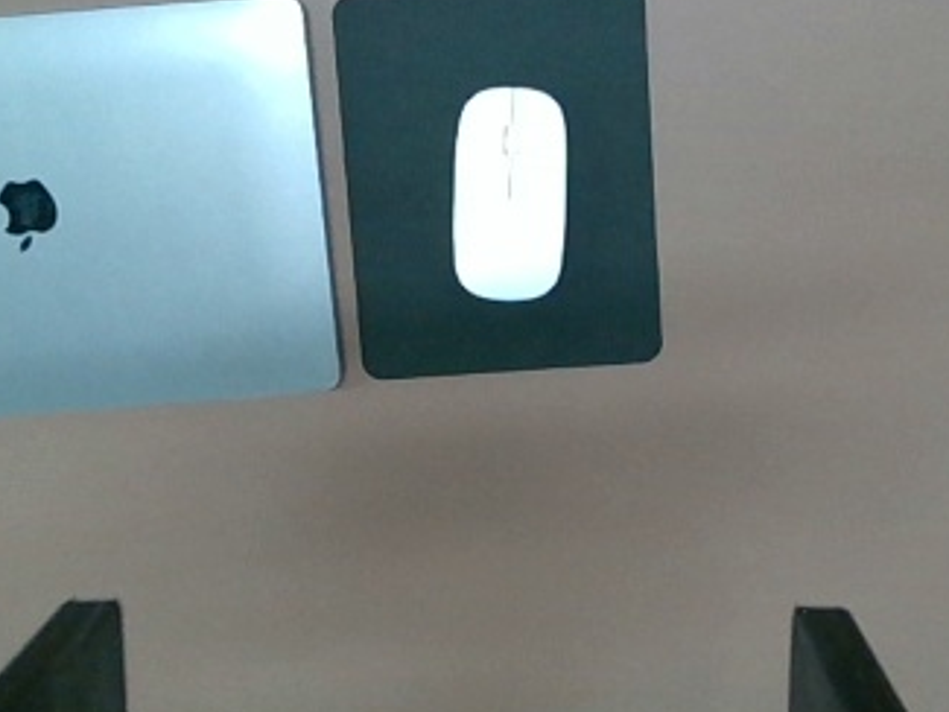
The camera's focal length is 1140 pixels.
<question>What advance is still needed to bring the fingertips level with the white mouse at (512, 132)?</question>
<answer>0.438 m.</answer>
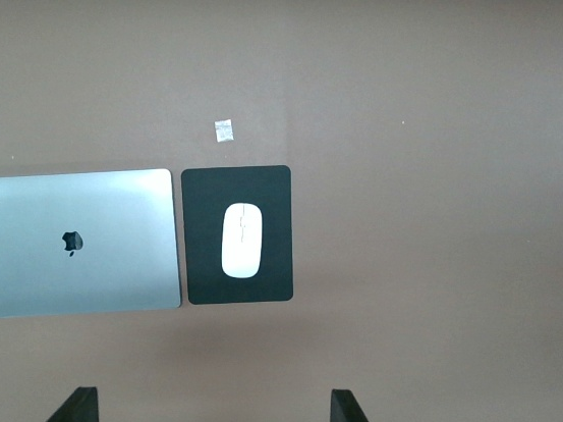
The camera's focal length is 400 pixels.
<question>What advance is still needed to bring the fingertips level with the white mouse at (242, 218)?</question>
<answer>0.435 m.</answer>
